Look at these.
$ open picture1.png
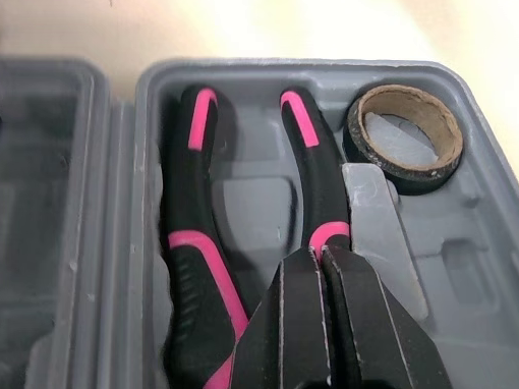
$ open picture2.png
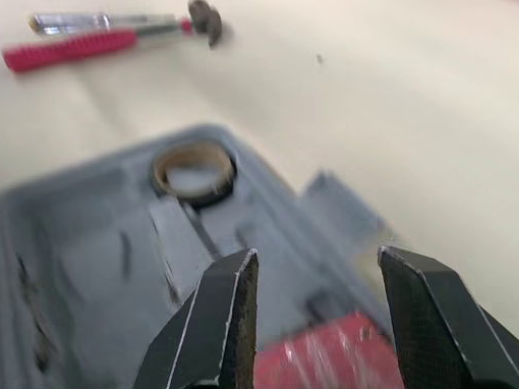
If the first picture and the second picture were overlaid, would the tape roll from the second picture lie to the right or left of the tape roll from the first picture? left
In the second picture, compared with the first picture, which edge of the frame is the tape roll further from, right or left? right
